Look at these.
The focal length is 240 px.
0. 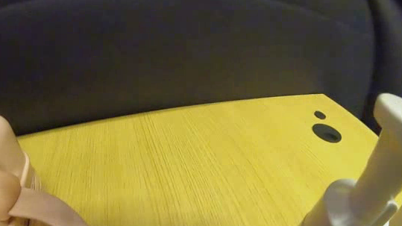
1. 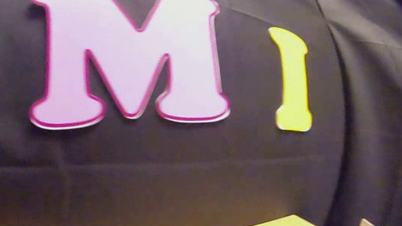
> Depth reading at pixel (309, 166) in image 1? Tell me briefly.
Its depth is about 64.1 cm.
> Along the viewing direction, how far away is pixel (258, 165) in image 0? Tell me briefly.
Looks like 32.1 cm.
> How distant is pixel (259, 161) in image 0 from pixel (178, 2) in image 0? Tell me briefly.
Around 25.9 cm, point to point.
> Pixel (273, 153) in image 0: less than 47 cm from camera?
yes
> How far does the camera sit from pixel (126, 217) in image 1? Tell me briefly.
Maybe 41.1 cm.
